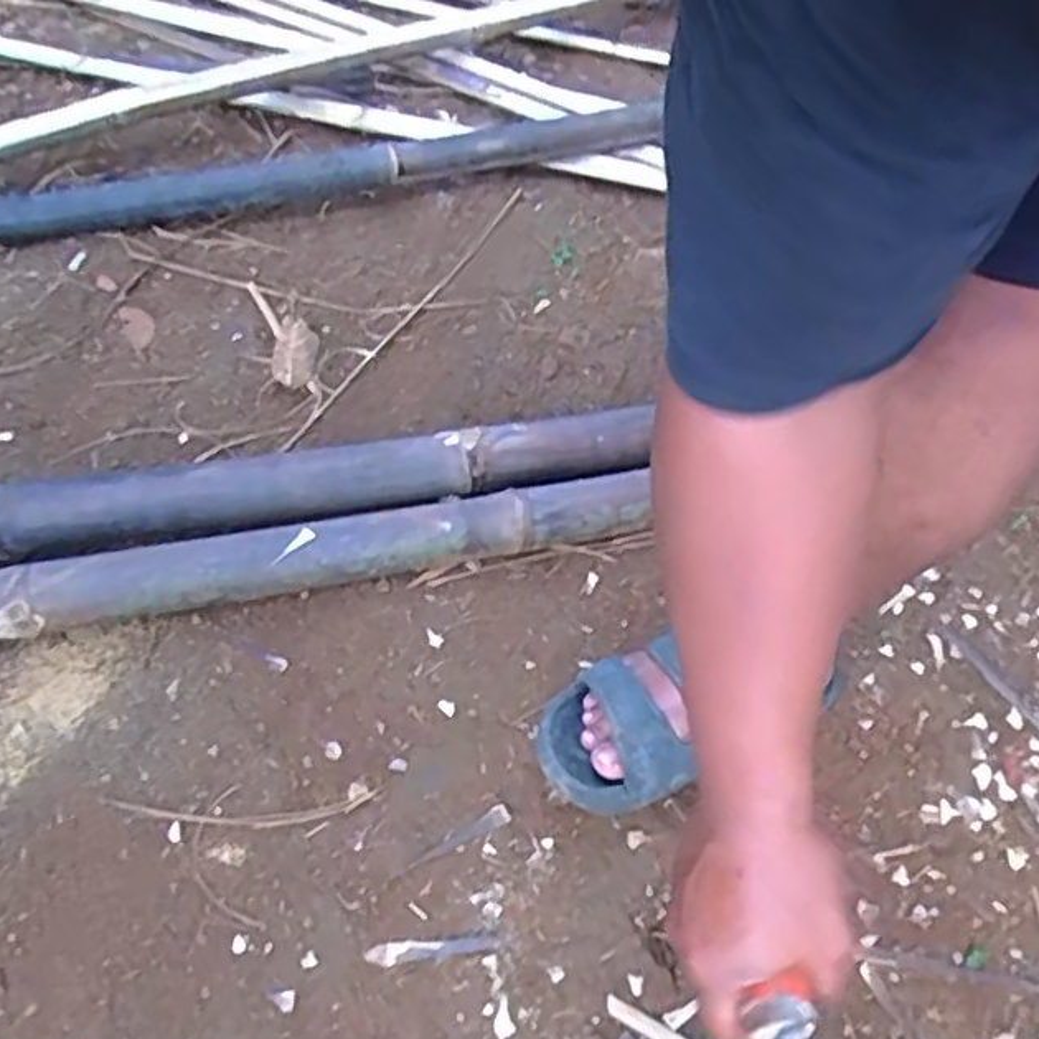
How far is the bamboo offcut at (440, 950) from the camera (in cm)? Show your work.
Opposite edges: (365, 958), (499, 940)
Real size ≈ 10.0 cm
Apparent size = √((499 - 365)² + (958 - 940)²) = 135 px
Focal length ≈ 920 px
Depth = focal length · real size / apparent size = 920 · 10.0 / 135 = 68.1 cm
